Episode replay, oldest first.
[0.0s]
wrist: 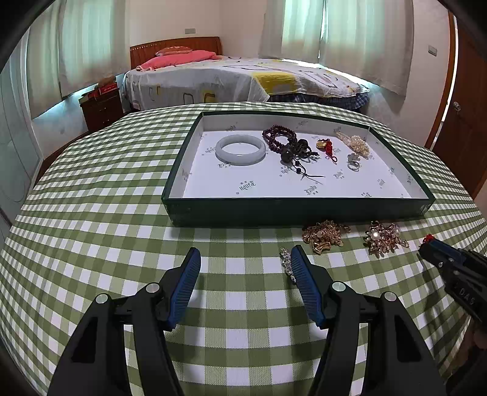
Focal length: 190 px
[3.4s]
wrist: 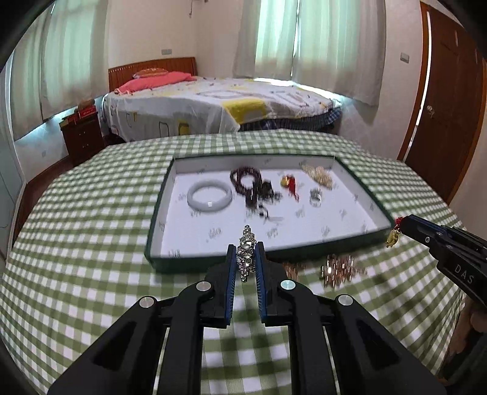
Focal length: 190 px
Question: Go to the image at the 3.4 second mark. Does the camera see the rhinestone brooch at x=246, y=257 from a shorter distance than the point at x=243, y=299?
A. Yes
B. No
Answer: A.

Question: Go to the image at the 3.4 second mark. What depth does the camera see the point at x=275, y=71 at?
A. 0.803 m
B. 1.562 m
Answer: B.

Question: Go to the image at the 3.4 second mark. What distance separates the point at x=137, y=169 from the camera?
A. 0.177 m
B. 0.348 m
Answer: B.

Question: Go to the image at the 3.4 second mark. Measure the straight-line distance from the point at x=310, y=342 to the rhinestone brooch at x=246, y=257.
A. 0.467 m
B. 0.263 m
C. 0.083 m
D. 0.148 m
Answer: C.

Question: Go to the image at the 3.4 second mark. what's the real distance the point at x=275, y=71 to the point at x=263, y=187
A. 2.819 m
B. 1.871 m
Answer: B.

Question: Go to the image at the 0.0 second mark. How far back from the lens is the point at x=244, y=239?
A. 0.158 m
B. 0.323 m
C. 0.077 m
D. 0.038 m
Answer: A.

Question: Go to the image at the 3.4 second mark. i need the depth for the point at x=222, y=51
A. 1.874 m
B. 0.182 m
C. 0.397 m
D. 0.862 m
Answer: A.

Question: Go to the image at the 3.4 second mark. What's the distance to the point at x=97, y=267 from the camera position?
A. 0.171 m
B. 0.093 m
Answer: A.

